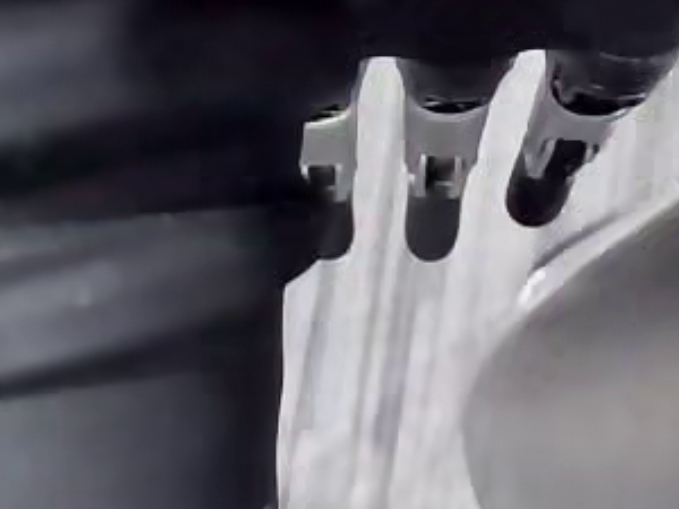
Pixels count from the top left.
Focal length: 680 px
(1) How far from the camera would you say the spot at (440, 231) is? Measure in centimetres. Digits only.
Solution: 18.7
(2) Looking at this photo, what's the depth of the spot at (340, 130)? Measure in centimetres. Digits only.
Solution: 14.7
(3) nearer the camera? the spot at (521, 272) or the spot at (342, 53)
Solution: spot at (342, 53)
